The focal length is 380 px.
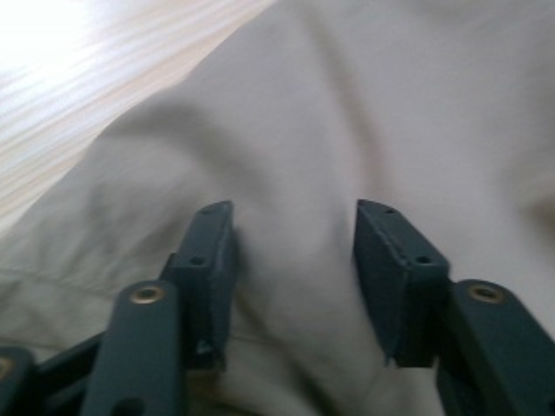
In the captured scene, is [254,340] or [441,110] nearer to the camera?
[254,340]

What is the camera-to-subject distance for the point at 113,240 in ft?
0.32

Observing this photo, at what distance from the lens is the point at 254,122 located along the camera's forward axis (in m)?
0.14

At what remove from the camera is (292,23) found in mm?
185

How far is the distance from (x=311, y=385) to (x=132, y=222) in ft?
0.21

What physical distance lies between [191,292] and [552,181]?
6.24 inches

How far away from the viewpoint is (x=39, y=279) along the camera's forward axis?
88mm

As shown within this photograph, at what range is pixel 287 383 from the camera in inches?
3.57

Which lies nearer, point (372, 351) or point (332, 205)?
point (372, 351)

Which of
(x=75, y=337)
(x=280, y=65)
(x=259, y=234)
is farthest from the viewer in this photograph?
(x=280, y=65)

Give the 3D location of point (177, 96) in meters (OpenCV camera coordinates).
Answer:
(-0.039, -0.044, 0.145)

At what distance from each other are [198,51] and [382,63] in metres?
0.09

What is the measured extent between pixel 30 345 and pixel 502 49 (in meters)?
0.23

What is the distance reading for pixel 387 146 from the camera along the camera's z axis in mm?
155

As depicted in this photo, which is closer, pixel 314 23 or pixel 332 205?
pixel 332 205

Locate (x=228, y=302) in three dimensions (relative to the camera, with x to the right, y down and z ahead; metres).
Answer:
(-0.011, 0.022, 0.086)

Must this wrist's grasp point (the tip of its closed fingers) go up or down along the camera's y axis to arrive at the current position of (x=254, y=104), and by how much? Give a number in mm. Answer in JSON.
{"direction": "up", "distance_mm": 49}

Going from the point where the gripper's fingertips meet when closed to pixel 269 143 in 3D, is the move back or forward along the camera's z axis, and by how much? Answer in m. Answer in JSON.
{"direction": "forward", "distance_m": 0.025}

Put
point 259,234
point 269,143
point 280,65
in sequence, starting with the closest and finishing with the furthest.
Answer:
1. point 259,234
2. point 269,143
3. point 280,65

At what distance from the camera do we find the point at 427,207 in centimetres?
13.8

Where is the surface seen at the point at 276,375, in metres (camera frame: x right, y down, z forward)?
(0.000, 0.041, 0.091)

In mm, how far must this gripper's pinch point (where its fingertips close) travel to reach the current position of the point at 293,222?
4

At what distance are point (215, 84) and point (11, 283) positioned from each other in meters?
0.11

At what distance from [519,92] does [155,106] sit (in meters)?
0.17

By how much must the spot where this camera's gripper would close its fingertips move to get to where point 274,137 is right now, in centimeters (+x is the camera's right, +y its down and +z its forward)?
(-0.6, -3.3, 2.8)

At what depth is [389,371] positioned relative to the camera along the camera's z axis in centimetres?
9.5

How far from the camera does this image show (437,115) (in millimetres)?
172
